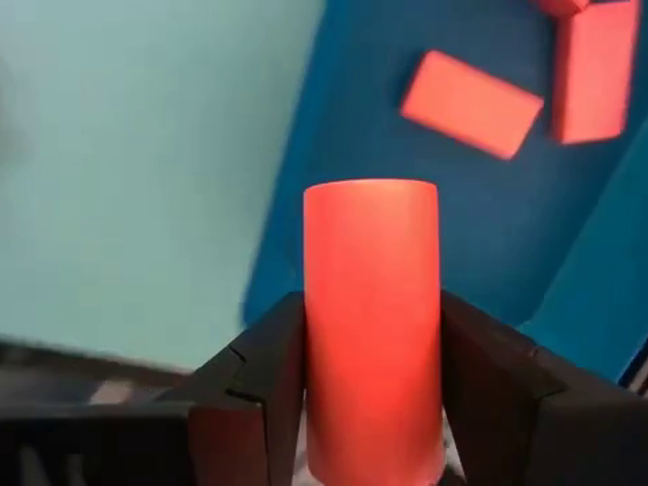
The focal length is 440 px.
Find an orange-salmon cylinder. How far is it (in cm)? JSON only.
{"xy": [370, 311], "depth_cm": 8.4}
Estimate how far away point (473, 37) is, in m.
0.215
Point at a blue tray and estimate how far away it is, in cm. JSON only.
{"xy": [582, 257], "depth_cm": 26.0}
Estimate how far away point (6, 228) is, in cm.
26.4
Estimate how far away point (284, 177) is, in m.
0.244
